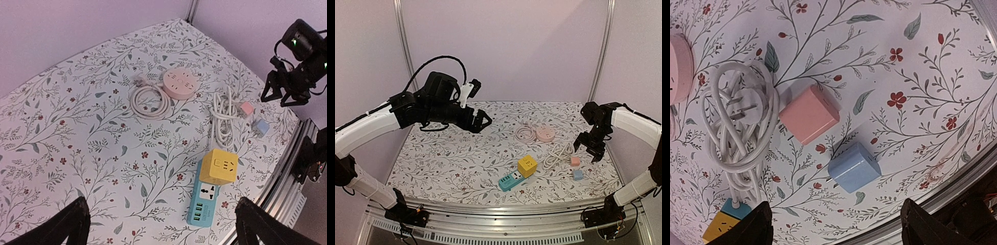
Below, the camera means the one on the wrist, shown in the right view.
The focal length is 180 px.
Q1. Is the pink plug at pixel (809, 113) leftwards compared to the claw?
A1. yes

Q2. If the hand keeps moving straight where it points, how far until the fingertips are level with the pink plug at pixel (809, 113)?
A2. approximately 3.1 inches

